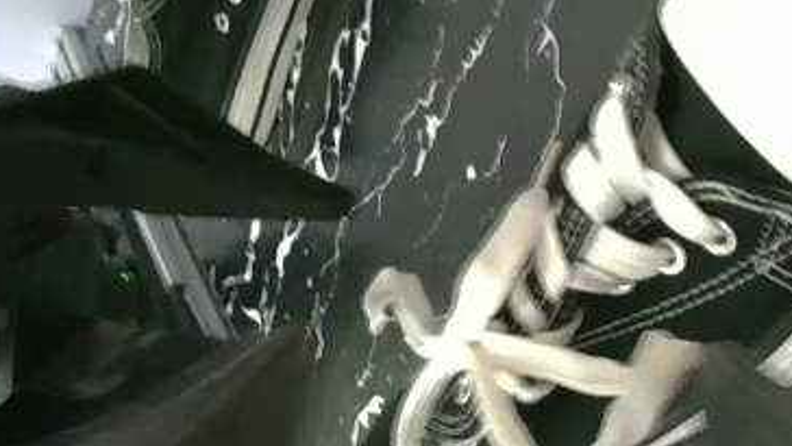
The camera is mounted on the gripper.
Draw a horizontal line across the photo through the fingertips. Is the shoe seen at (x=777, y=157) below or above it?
above
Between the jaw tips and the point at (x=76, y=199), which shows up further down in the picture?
the jaw tips
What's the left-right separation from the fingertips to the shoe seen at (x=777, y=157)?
0.060 meters to the right
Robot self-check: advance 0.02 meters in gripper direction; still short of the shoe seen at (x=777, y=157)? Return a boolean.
true
